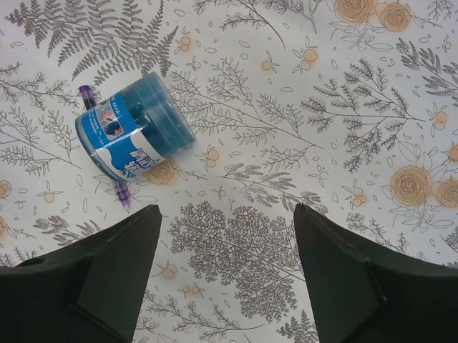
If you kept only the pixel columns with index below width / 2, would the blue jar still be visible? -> yes
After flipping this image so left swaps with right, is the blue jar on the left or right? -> right
